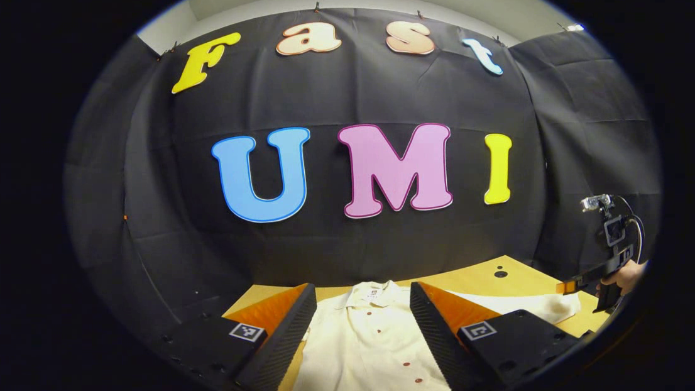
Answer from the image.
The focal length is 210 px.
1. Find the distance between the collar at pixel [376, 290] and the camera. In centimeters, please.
63.4 centimeters
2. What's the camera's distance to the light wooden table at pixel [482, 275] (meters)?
0.594 meters
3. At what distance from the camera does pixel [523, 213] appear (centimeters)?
64.9 centimeters
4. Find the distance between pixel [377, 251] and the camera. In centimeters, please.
66.0 centimeters
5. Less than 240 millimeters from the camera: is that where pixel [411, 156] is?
no
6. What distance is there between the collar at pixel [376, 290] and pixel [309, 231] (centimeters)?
33.5 centimeters
